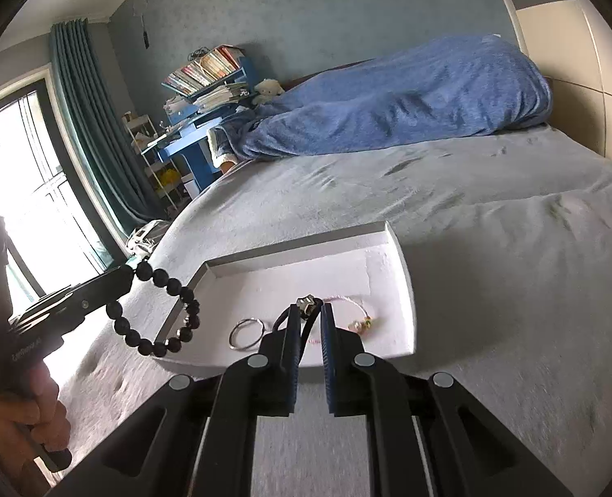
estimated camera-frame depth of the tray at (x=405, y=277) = 22.1 centimetres
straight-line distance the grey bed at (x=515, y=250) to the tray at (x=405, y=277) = 16.5 centimetres
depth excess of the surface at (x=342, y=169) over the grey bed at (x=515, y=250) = 41.6 centimetres
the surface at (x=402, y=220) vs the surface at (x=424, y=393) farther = The surface at (x=402, y=220)
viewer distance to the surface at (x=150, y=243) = 139.7 centimetres
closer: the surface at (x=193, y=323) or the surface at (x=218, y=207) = The surface at (x=193, y=323)
